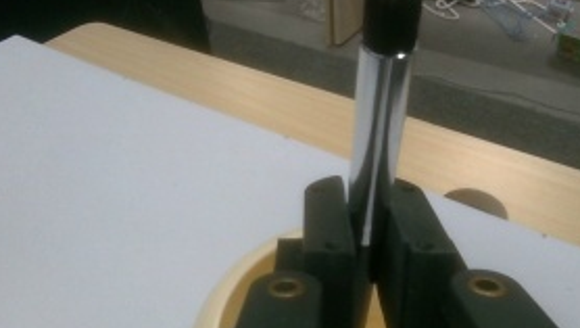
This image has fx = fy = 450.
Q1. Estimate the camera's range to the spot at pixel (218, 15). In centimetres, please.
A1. 215.5 centimetres

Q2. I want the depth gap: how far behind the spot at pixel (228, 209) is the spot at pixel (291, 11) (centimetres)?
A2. 181.9 centimetres

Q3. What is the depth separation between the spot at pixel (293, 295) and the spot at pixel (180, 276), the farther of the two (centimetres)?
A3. 21.3 centimetres

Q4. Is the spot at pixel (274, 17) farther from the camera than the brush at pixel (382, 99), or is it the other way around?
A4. The spot at pixel (274, 17)

